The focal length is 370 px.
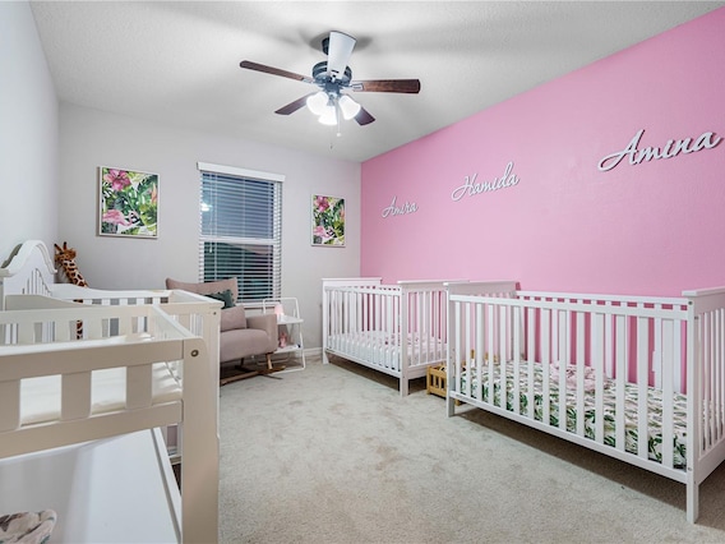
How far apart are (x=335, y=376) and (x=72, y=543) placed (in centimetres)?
264

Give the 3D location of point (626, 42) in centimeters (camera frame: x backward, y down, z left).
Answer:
(-212, -134, -154)

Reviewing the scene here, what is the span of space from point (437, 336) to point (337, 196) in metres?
2.07

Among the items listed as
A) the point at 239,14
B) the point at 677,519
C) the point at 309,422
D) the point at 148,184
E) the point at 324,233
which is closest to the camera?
the point at 677,519

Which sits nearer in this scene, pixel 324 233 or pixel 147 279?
pixel 147 279

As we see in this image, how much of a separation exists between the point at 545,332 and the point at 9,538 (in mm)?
1991

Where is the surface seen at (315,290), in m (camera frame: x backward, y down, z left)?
(-4.21, 0.21, 0.52)

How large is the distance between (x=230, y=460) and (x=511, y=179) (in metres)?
2.62

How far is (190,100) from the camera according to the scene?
2916 mm

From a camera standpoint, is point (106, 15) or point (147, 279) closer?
point (106, 15)

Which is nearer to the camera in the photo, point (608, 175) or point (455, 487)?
point (455, 487)

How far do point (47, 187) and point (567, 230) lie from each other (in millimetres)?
3530

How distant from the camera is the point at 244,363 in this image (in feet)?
12.1

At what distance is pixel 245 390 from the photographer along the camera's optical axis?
3.00 m

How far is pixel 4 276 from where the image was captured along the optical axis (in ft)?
4.98

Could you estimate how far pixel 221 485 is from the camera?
65.6 inches

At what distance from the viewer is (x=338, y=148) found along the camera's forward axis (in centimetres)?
399

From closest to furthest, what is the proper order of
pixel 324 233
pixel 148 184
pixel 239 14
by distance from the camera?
1. pixel 239 14
2. pixel 148 184
3. pixel 324 233

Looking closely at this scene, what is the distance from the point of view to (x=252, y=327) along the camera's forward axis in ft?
11.4

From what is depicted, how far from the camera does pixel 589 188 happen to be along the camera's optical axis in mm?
2364

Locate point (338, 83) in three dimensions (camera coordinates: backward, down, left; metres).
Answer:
(-2.24, -1.12, 0.14)

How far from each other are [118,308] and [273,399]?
1.36 meters

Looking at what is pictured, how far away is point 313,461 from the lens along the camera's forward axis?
1.85 m
